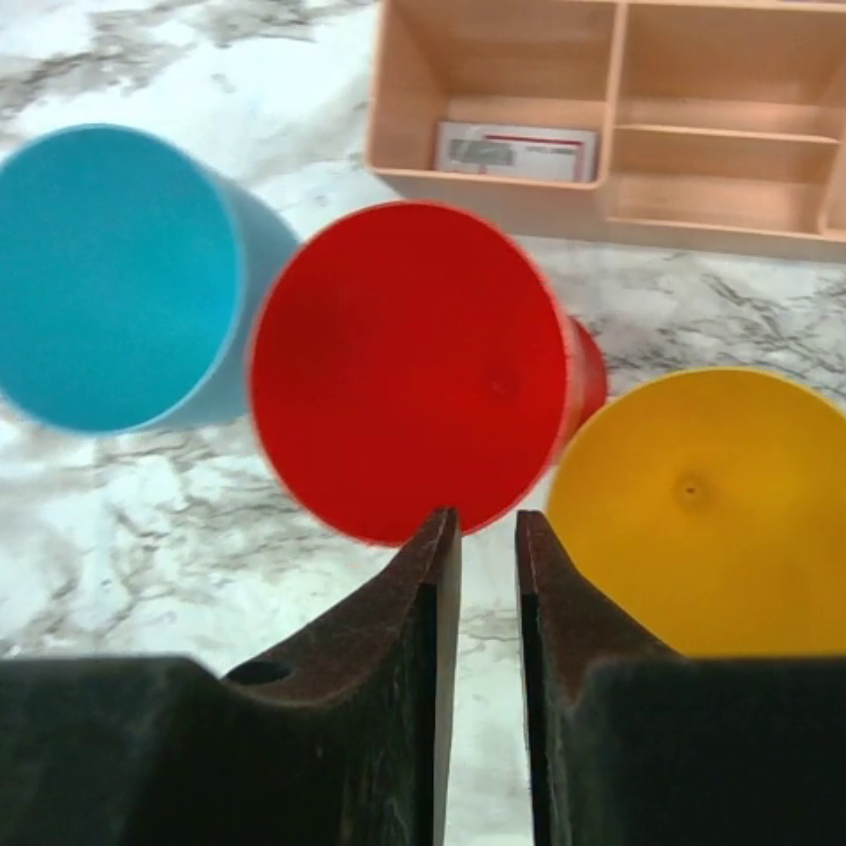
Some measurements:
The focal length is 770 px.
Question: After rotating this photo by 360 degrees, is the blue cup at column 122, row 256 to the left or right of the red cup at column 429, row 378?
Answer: left

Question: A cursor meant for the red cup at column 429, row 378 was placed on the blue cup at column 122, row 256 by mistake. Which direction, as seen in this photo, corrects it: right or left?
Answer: right

